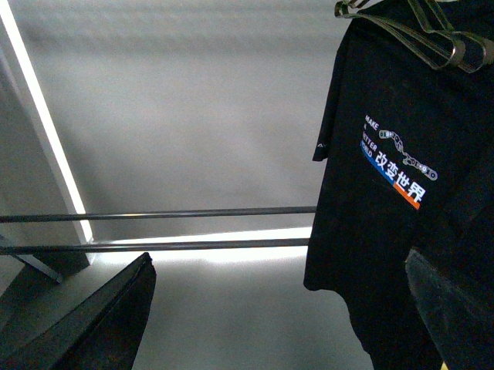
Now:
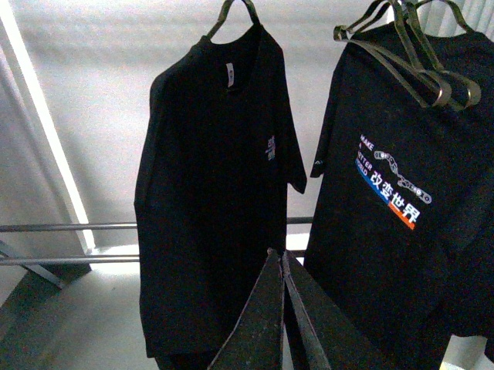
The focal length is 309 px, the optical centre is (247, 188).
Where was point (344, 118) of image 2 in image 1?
[347, 98]
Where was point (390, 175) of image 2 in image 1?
[396, 154]
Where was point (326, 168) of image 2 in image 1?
[330, 152]
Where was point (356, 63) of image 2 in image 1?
[360, 41]
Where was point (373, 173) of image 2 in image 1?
[378, 153]
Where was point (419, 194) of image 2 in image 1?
[425, 171]
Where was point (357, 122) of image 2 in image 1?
[362, 102]
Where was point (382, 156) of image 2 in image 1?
[387, 134]
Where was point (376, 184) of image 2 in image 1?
[381, 165]
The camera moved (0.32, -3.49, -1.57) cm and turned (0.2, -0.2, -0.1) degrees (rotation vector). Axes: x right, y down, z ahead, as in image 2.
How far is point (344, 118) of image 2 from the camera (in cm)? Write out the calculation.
Match in image 1: (347, 98)
Lens distortion: small
Corrected for the turn = (347, 98) rotated by (-0.2, 0.2, 0.1) degrees = (348, 99)
Disparity in y = 99 − 118 = -19 px
Pixels from centre = 99 − 188 = -89 px
Depth = (focal length × move down − pixels from centre × move ahead) ÷ disparity = (309 × (-3.49) − (-89) × (-1.57)) ÷ (-19) = (-1078.41 − 139.73) ÷ (-19) = -1218.14 ÷ (-19) = 64.1 cm
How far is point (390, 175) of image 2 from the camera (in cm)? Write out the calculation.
Match in image 1: (396, 154)
Lens distortion: small
Corrected for the turn = (396, 154) rotated by (-0.2, 0.2, 0.1) degrees = (397, 155)
Disparity in y = 155 − 175 = -20 px
Pixels from centre = 155 − 188 = -33 px
Depth = (focal length × move down − pixels from centre × move ahead) ÷ disparity = (309 × (-3.49) − (-33) × (-1.57)) ÷ (-20) = (-1078.41 − 51.81) ÷ (-20) = -1130.22 ÷ (-20) = 56.5 cm
